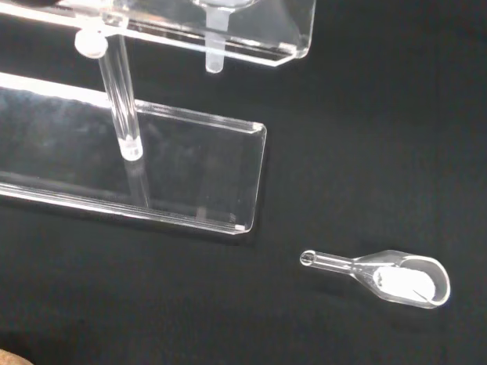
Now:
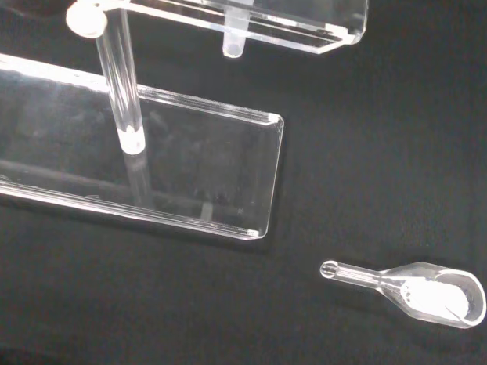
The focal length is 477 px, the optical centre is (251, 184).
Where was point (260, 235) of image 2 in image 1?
[246, 229]
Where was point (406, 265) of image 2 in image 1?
[377, 253]
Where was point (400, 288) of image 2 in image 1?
[372, 274]
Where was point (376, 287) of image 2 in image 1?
[350, 272]
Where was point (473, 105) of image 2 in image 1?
[438, 111]
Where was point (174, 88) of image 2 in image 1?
[168, 103]
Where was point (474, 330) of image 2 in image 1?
[439, 309]
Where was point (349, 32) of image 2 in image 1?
[297, 48]
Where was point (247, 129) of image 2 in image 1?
[233, 137]
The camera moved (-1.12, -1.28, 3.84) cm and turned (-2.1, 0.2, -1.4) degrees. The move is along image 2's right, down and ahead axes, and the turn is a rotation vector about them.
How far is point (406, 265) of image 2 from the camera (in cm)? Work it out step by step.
Match in image 1: (377, 253)
Lens distortion: small
With the camera's turn undone = (377, 253) rotated by (2.1, -0.2, 1.4) degrees = (373, 238)
Parallax in x = 373 - 406 = -33 px
Pixels from centre = 373 - 251 = 122 px
Depth = (focal length * move right - pixels from centre * move ahead) / parallax = (477 * (-1.12) - 122 * 3.84) / (-33) = (-534.24 - 468.48) / (-33) = -1002.72 / (-33) = 30.4 cm
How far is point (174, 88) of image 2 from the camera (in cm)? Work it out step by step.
Match in image 1: (168, 103)
Lens distortion: small
With the camera's turn undone = (168, 103) rotated by (2.1, -0.2, 1.4) degrees = (168, 83)
Parallax in x = 168 - 174 = -6 px, too small to triangulate
Depth by eye ≈ 34.9 cm
